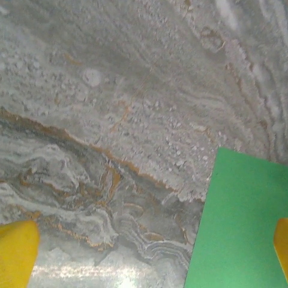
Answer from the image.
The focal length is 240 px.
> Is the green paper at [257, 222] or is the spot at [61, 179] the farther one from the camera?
I think the green paper at [257, 222].
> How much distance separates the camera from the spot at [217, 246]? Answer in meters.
Maybe 0.193 m.
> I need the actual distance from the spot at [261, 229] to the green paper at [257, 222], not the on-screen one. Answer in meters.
approx 0.012 m
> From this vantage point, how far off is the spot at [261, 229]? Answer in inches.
Looks like 8.4 in.
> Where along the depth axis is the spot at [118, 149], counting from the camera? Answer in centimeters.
Its depth is about 14.8 cm.
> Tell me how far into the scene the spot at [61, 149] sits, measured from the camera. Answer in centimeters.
About 13.4 cm from the camera.
